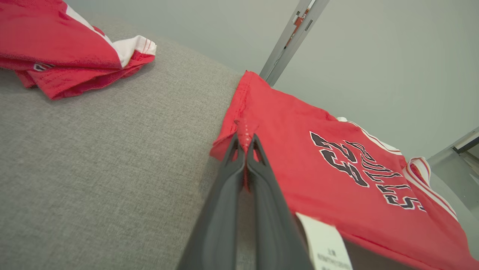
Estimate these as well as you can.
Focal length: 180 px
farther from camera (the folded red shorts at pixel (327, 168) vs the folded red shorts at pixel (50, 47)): folded red shorts at pixel (327, 168)
